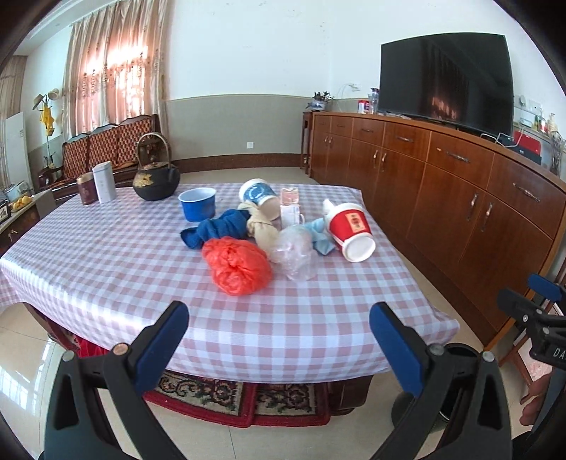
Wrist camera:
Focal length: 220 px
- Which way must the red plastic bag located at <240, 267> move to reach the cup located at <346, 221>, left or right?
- Right.
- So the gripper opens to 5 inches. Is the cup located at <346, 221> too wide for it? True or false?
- False.
